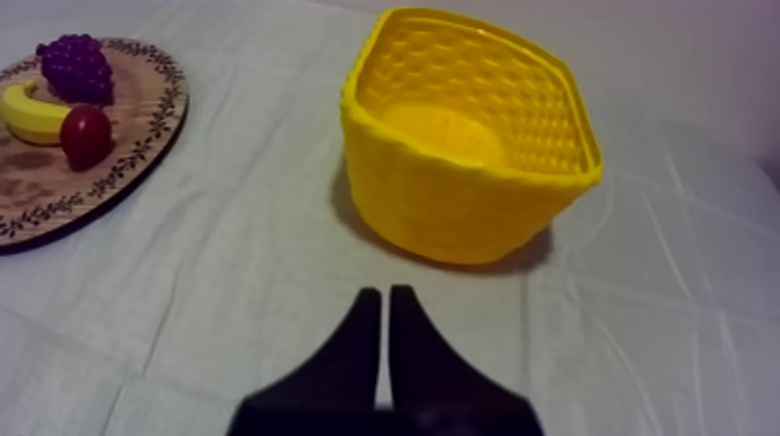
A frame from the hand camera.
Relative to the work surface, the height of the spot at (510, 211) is 3 inches.
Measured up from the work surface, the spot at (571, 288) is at 0 inches.
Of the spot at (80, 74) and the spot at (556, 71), the spot at (80, 74) is lower.
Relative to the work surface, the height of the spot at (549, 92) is 3 inches.
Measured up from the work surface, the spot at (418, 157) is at 4 inches.
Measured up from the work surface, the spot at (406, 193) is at 3 inches.
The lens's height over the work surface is 10 inches.
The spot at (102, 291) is 0 inches above the work surface.
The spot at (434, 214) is 2 inches above the work surface.
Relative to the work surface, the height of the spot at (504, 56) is 3 inches.
